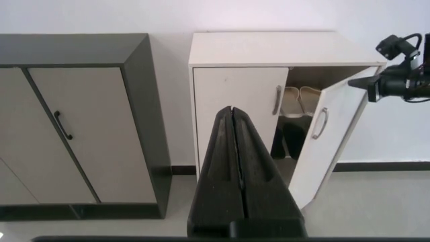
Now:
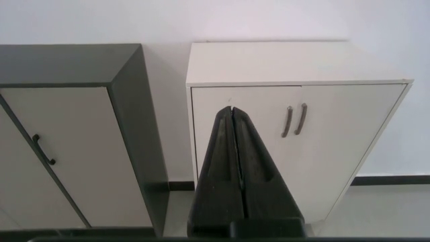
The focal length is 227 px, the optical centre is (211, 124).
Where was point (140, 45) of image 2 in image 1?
[147, 34]
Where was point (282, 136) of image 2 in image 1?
[273, 113]
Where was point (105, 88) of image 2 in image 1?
[118, 68]
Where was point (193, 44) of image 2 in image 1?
[194, 33]
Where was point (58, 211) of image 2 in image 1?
[72, 186]
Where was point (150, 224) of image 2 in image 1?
[155, 201]
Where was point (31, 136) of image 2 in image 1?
[53, 113]
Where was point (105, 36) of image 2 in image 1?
[116, 27]
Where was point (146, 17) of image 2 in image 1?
[152, 9]
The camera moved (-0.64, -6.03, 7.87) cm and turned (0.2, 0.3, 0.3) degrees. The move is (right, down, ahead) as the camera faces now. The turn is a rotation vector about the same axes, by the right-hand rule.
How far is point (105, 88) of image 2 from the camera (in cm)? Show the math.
In image 1: (118, 68)
Lens distortion: small
Corrected for the turn = (118, 68) rotated by (-0.2, -0.3, -0.3) degrees = (116, 69)
Disparity in y = 69 - 88 = -19 px
Pixels from centre = 69 - 124 = -55 px
Depth = (focal length * move down - pixels from centre * move ahead) / disparity = (227 * (-6.03) - (-55) * 7.87) / (-19) = (-1368.81 - (-432.85)) / (-19) = -935.96 / (-19) = 49.3 cm
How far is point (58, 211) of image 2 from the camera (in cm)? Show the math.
In image 1: (72, 186)
Lens distortion: small
Corrected for the turn = (72, 186) rotated by (-0.2, -0.3, -0.3) degrees = (71, 188)
Disparity in y = 188 - 211 = -23 px
Pixels from centre = 188 - 124 = 64 px
Depth = (focal length * move down - pixels from centre * move ahead) / disparity = (227 * (-6.03) - 64 * 7.87) / (-23) = (-1368.81 - 503.68) / (-23) = -1872.49 / (-23) = 81.4 cm
